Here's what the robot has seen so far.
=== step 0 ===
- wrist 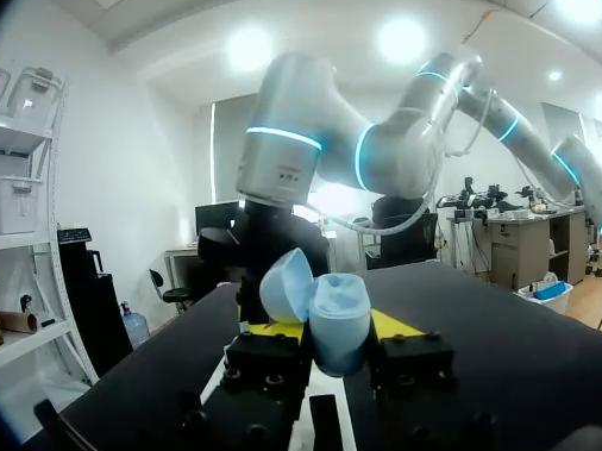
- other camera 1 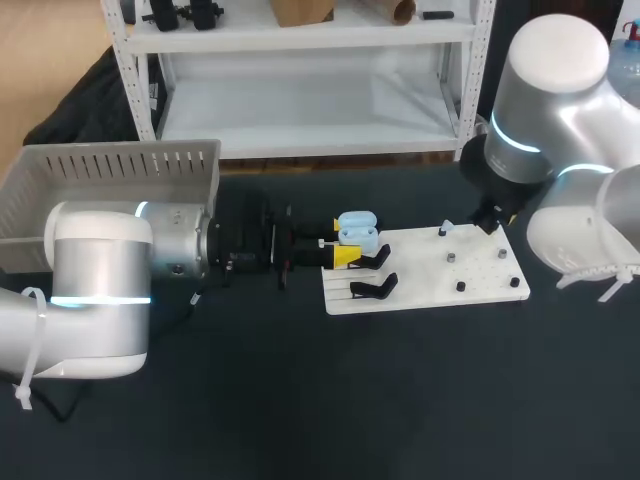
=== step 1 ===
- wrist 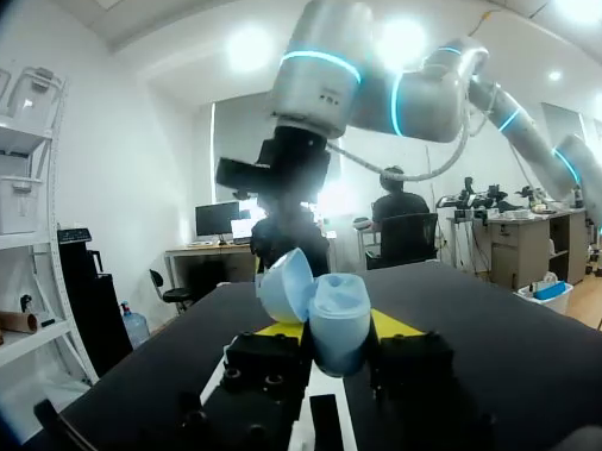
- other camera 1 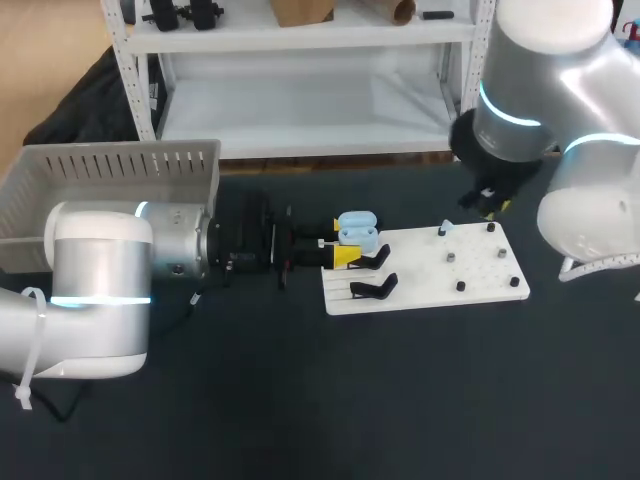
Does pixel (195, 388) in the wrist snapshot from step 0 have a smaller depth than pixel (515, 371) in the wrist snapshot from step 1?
no
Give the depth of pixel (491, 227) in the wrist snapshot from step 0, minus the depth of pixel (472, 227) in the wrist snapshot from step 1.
-0.30 m
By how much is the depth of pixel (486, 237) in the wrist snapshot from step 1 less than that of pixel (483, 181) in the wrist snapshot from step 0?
0.86 m
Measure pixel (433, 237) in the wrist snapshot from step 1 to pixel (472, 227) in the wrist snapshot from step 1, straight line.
about 0.56 m
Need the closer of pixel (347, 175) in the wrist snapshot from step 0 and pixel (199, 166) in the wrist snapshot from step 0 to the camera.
pixel (347, 175) in the wrist snapshot from step 0
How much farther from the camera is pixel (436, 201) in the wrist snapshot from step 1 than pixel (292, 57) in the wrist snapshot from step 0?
2.35 m
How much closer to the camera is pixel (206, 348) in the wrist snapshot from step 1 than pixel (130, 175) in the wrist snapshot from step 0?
1.47 m
